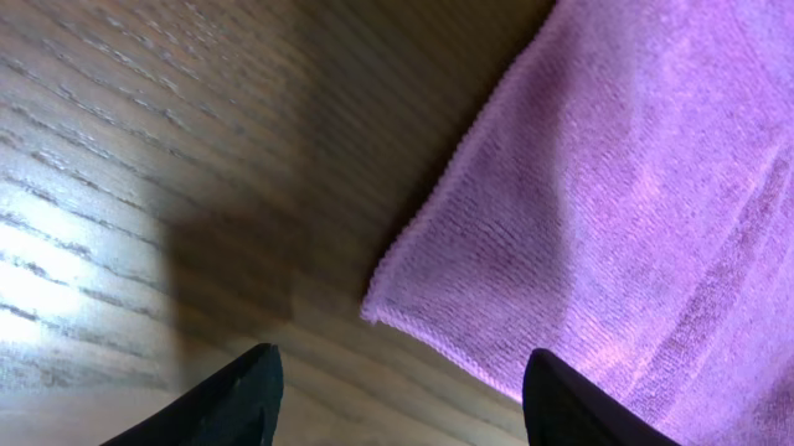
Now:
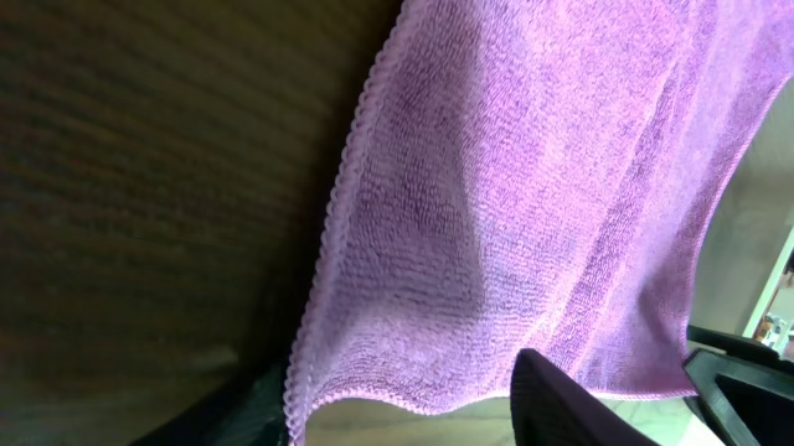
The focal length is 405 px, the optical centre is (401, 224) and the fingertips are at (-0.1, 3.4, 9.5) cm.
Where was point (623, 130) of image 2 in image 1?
[726, 192]
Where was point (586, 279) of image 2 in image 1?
[677, 336]
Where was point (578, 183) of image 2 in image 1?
[673, 227]
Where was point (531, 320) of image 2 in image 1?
[611, 336]
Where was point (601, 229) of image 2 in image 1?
[697, 289]
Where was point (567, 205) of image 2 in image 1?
[661, 244]
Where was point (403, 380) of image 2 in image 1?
[481, 344]
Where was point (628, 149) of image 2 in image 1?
[731, 212]
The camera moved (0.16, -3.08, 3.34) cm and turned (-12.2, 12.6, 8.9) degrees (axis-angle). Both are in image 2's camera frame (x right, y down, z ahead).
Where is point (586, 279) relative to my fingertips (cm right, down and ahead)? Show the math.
Match in image 1: (677, 336)
Lens distortion: small
With the camera's turn undone = (677, 336) rotated by (12.2, -12.6, -8.9) degrees = (563, 208)
Parallax in y = 208 - 279 = -71 px
Pixels from centre = 208 - 224 = -16 px
Depth = (focal length * move down - pixels from centre * move ahead) / parallax = (405 * (-3.08) - (-16) * 3.34) / (-71) = (-1247.4 - (-53.44)) / (-71) = -1193.96 / (-71) = 16.8 cm
Right of the camera = (x - centre x) * depth / focal length = (586 - 401) * 16.8 / 405 = 7.7 cm
Down from the camera = (y - centre y) * depth / focal length = (279 - 224) * 16.8 / 405 = 2.3 cm
From the fingertips = (right, down, depth) - fingertips = (7.7, 2.3, 16.8) - (-0.1, 3.4, 9.5) = (7.8, -1.1, 7.3) cm
Would the fingertips close on that exact spot? no
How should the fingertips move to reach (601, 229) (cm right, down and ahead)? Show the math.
Match in image 1: (697, 289)
Lens distortion: small
With the camera's turn undone = (697, 289) rotated by (12.2, -12.6, -8.9) degrees = (577, 165)
Parallax in y = 165 - 229 = -64 px
Pixels from centre = 165 - 224 = -59 px
Depth = (focal length * move down - pixels from centre * move ahead) / parallax = (405 * (-3.08) - (-59) * 3.34) / (-64) = (-1247.4 - (-197.06)) / (-64) = -1050.34 / (-64) = 16.4 cm
Right of the camera = (x - centre x) * depth / focal length = (601 - 401) * 16.4 / 405 = 8.1 cm
Down from the camera = (y - centre y) * depth / focal length = (229 - 224) * 16.4 / 405 = 0.2 cm
From the fingertips = (right, down, depth) - fingertips = (8.1, 0.2, 16.4) - (-0.1, 3.4, 9.5) = (8.2, -3.2, 6.9) cm
Would the fingertips close on that exact spot? no
